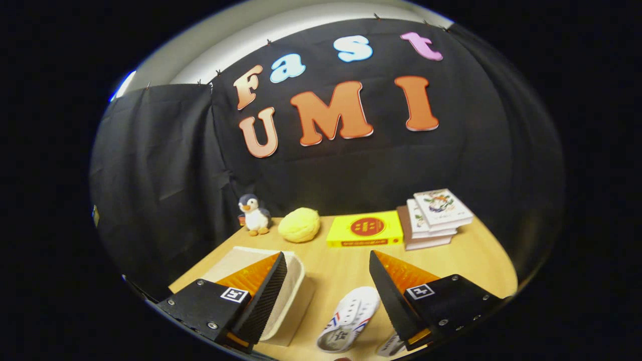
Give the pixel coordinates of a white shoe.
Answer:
[348, 317]

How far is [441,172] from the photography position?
65.0 cm

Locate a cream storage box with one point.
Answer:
(296, 283)

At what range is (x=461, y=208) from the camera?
0.386 metres

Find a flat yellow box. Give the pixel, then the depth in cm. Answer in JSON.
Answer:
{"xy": [365, 228], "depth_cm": 53.0}

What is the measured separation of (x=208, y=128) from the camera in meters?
0.937

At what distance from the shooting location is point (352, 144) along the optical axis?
74.2 cm

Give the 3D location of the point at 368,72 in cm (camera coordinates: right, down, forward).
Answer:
(20.9, -63.8, 59.3)

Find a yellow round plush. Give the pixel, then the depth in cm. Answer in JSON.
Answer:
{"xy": [299, 224], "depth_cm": 56.5}

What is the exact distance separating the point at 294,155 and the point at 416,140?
619mm

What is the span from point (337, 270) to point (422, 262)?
9.15 inches

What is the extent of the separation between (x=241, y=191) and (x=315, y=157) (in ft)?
2.031

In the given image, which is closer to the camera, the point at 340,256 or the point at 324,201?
the point at 340,256

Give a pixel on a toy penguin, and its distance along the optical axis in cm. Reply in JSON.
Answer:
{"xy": [255, 214], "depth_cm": 67.6}

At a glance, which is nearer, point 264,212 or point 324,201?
point 264,212

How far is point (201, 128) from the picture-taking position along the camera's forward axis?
881 mm

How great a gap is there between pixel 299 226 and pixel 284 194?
0.433 m

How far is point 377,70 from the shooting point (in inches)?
22.64

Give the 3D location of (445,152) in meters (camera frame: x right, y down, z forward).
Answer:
(0.568, -0.190, 0.613)

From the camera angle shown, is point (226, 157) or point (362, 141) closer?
point (362, 141)

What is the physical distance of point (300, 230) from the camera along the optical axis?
1.831 ft

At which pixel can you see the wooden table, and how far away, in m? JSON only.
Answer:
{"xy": [341, 265], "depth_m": 0.413}

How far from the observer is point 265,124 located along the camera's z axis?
0.849 meters
